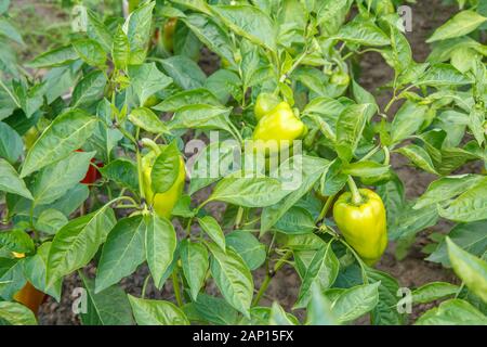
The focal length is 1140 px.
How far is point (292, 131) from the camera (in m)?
1.448
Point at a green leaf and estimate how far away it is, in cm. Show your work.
Position in the image: (249, 191)
Edges: (213, 191), (288, 191)
Apparent size = 288 - 213 = 75 px
True size: about 8.8 cm
Distance = focal length * true size / apparent size = 1140 * 8.8 / 75 = 133.8 cm
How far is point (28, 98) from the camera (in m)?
1.528
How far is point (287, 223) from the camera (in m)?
1.440
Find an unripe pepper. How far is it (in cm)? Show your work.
Position in the image: (363, 223)
Edges: (350, 192), (376, 261)
Apparent size = sqrt((376 - 350)^2 + (261 - 192)^2) = 74 px
True size: about 9.6 cm
Distance = focal length * true size / apparent size = 1140 * 9.6 / 74 = 147.9 cm
